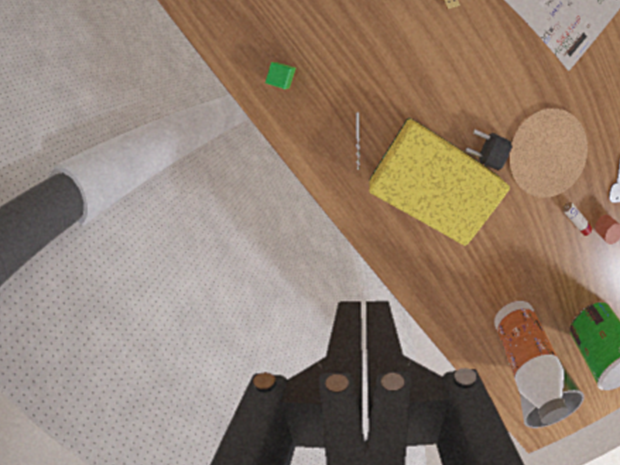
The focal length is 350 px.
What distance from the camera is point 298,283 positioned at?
0.79 metres

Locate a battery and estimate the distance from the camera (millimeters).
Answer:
(576,218), 296 millimeters

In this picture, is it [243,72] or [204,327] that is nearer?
[243,72]

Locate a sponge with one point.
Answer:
(437,183)

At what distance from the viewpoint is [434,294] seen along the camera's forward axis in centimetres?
38.7

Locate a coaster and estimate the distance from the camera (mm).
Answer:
(548, 151), 280 mm

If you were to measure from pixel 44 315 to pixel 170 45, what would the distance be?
0.81m

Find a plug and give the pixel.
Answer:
(492, 150)

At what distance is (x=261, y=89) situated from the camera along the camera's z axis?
306 mm

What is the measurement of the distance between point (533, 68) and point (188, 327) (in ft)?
1.76

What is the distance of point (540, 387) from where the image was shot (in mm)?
272

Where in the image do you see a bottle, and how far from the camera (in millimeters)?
(531, 359), 297 millimeters

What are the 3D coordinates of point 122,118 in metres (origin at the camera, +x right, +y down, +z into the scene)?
(-0.357, -0.206, 0.559)

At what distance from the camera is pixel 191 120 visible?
2.128 ft

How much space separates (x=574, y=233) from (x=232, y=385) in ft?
1.67

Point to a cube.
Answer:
(280,75)

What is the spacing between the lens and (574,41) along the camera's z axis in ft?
0.74

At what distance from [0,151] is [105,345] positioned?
0.29 metres

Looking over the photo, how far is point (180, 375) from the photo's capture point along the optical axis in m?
0.42

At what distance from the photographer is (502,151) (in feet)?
0.91

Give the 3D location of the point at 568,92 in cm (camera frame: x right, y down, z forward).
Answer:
(25.0, -13.6, 25.0)
